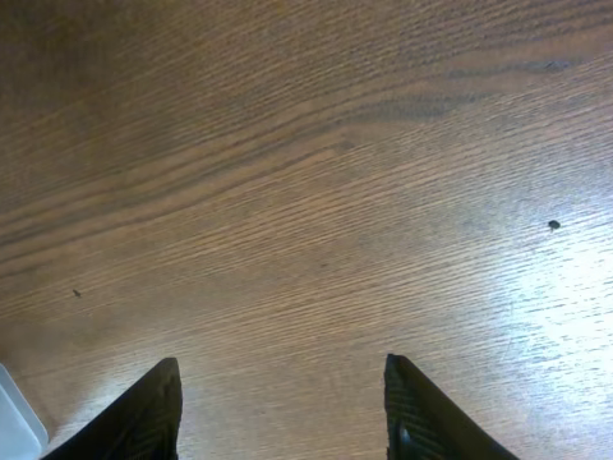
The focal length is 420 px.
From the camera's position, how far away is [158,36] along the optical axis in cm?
19.1

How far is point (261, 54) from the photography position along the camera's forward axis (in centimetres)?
19.1

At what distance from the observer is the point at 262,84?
0.195 meters

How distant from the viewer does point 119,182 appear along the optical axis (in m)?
0.213

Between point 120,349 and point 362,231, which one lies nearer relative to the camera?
point 362,231

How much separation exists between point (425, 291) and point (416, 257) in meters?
0.020

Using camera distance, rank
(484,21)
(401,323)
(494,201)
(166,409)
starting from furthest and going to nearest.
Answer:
1. (401,323)
2. (494,201)
3. (484,21)
4. (166,409)

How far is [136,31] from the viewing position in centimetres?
19.1

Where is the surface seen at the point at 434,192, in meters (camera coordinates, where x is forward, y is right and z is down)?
(0.204, 0.061, -0.018)

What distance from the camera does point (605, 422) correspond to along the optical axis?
235 mm

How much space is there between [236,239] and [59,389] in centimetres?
16.4

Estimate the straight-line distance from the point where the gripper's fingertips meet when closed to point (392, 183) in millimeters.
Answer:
133

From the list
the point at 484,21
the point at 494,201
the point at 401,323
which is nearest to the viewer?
the point at 484,21

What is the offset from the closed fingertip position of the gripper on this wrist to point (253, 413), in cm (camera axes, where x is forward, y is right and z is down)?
(15.7, -2.5, 7.8)

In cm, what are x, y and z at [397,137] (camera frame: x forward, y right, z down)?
(19.8, 4.2, -4.3)

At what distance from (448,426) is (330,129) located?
15.5 cm

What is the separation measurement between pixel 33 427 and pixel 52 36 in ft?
0.818

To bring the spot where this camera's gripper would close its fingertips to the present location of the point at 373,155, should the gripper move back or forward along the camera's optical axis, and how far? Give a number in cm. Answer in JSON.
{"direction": "forward", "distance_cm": 10.6}

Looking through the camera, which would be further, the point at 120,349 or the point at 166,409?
the point at 120,349

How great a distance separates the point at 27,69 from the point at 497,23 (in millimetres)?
224

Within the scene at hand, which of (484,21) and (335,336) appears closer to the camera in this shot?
(484,21)

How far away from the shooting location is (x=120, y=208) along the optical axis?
0.218 metres

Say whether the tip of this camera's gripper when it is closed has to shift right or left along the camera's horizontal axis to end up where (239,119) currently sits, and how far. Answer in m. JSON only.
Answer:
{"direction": "left", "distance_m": 0.025}

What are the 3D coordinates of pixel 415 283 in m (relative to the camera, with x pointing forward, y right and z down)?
(0.219, 0.056, 0.027)

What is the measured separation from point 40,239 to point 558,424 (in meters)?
0.309

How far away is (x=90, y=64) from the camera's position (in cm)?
19.6

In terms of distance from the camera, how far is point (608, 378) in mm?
227
